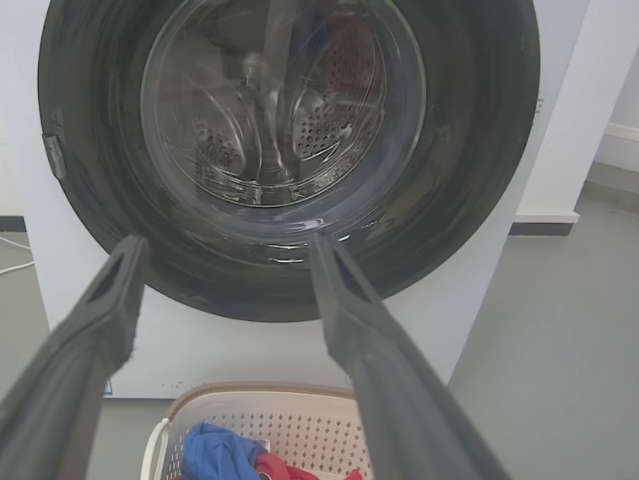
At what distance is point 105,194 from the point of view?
0.422 m

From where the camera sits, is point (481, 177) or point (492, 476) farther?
point (481, 177)

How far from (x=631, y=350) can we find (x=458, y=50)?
0.852 m

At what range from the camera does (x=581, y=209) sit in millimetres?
1587

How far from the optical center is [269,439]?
585mm

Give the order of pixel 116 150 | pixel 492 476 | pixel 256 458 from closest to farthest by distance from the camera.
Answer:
pixel 492 476, pixel 116 150, pixel 256 458

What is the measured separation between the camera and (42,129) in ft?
1.235

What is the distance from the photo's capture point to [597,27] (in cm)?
109.1

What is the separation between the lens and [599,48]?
1.122 meters

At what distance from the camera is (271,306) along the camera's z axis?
20.41 inches

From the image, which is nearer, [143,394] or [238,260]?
[238,260]

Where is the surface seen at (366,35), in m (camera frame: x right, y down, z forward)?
(0.049, -0.213, 0.436)

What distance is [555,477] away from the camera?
689mm

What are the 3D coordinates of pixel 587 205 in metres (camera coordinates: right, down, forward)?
(0.925, -0.123, 1.619)

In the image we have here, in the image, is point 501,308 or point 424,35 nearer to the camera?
point 424,35

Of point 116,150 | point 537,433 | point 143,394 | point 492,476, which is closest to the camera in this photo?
point 492,476

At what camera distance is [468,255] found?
58.9 cm

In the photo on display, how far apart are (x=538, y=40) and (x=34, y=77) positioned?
0.492 metres

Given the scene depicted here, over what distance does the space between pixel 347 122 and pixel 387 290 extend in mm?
207

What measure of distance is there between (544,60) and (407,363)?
50.6cm

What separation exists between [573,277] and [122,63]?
1.203 m

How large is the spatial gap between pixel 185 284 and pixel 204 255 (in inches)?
1.73

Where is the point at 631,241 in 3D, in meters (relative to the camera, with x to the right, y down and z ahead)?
(0.926, 0.001, 1.408)
